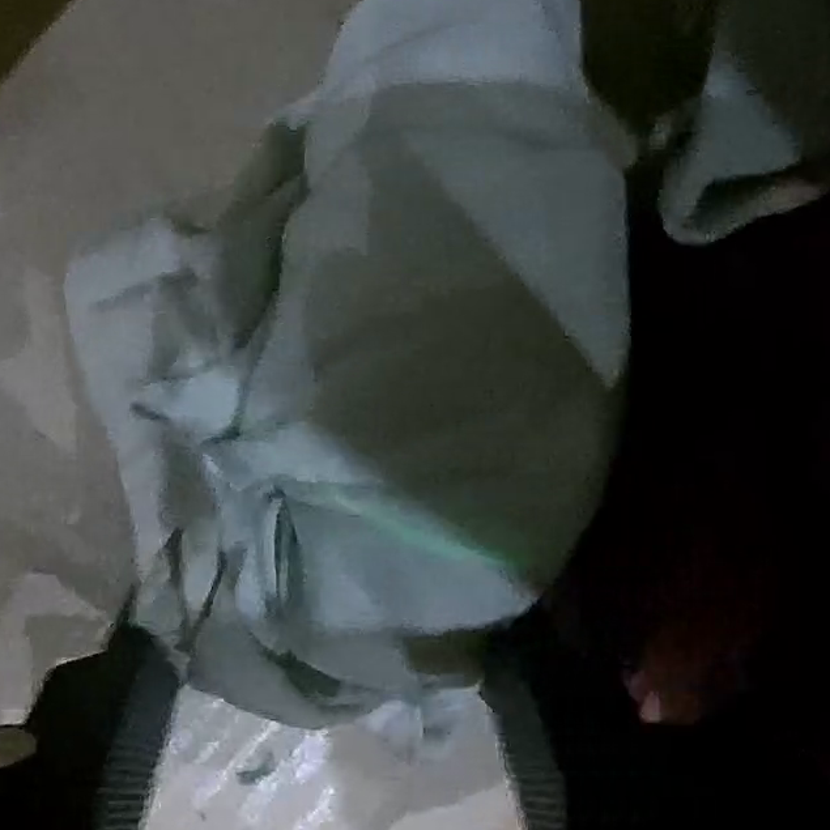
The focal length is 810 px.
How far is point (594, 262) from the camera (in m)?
0.107
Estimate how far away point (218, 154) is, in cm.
11.7
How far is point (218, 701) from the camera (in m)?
0.134
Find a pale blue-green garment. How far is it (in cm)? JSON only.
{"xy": [356, 375], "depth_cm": 10.5}
